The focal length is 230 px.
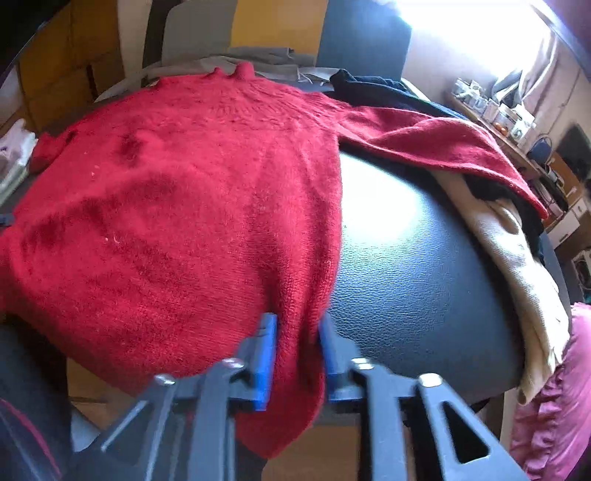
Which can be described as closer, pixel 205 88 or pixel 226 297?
pixel 226 297

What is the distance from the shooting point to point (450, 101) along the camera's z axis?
89.1 cm

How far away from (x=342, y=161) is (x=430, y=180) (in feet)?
0.410

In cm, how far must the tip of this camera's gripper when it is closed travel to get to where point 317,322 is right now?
2.1

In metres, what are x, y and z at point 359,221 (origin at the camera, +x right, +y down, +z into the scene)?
(0.055, -0.031, 0.187)

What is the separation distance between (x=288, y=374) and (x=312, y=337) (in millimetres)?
22

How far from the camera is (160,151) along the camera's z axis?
177mm

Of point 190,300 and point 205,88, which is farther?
point 205,88

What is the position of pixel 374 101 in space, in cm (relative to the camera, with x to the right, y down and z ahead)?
(14.2, -27.5, 31.3)

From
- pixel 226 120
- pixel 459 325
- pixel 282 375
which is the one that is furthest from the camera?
pixel 226 120

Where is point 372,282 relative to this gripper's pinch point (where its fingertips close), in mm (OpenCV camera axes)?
(57, -18, 30)

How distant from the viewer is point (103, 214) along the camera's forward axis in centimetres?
12.9

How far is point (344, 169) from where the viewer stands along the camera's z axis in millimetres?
221

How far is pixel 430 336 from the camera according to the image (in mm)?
144

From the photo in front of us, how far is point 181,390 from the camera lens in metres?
0.062

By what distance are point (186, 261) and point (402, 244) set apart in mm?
169

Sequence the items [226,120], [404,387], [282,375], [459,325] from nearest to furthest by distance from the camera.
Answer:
[404,387]
[282,375]
[459,325]
[226,120]

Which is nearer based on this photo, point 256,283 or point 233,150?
point 256,283

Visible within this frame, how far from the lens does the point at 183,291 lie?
0.114 m

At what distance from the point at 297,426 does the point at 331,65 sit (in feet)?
3.421

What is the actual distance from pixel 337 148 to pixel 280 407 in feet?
0.759

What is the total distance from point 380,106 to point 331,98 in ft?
0.289

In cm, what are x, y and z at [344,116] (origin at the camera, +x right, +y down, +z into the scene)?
(7.6, -21.2, 29.0)

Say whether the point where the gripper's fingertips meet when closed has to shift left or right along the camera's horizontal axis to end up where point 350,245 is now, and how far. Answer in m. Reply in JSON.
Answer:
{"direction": "right", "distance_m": 0.043}

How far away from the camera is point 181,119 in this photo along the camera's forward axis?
0.729 ft

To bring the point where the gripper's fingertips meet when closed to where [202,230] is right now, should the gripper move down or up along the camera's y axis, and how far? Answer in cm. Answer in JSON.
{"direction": "up", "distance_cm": 5.4}

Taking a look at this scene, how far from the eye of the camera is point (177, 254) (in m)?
0.124
